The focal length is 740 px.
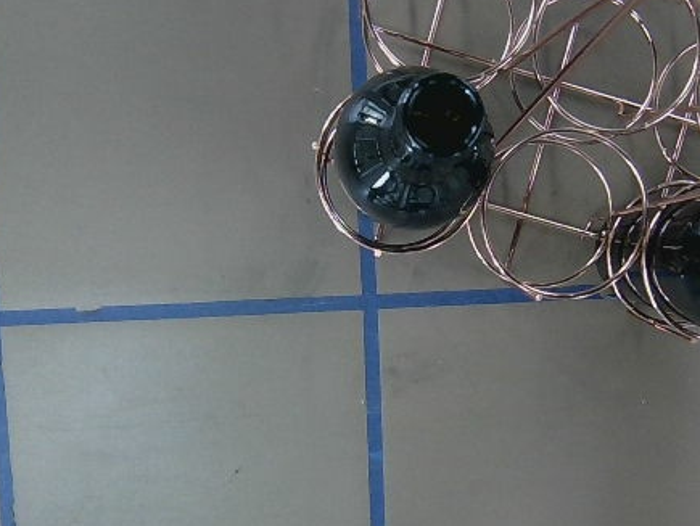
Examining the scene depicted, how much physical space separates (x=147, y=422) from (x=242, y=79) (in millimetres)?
231

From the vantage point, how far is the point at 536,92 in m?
0.48

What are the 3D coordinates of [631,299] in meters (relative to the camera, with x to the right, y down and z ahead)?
(0.167, 0.022, 0.431)

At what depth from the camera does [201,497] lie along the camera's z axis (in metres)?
0.50

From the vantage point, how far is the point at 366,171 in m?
0.32

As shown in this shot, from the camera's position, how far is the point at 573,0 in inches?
18.64

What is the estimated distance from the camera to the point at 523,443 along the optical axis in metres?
0.49

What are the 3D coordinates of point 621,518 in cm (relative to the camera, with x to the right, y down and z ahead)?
(18.6, 17.5, 49.2)

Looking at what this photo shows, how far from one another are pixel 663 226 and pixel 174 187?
298 mm

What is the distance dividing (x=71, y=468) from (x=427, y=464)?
235 mm

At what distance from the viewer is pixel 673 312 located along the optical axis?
363 mm

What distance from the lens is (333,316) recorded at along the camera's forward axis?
0.49 m

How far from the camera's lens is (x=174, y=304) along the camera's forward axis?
0.49 metres

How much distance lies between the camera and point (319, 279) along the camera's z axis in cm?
48.8

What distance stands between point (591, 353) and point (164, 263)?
0.940ft

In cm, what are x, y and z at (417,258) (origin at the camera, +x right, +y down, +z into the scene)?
(4.4, -0.3, 48.5)

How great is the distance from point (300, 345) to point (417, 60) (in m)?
0.20

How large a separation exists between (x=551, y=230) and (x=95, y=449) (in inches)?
13.09
